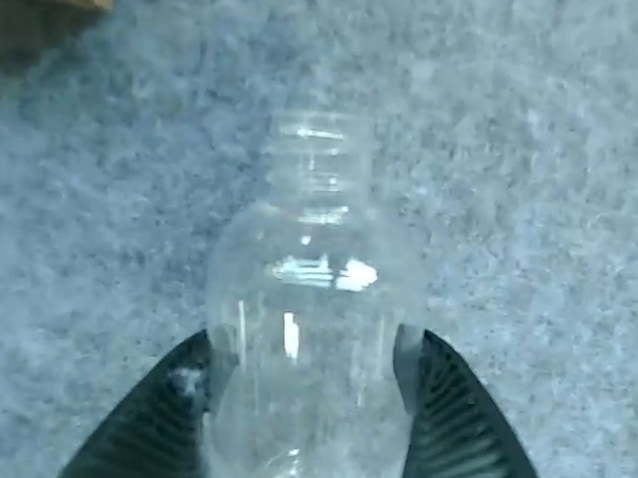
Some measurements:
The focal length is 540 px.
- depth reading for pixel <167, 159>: 0.129 metres.
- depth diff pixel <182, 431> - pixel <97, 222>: -0.037 metres.
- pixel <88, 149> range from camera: 0.127 metres.
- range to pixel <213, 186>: 0.130 metres.
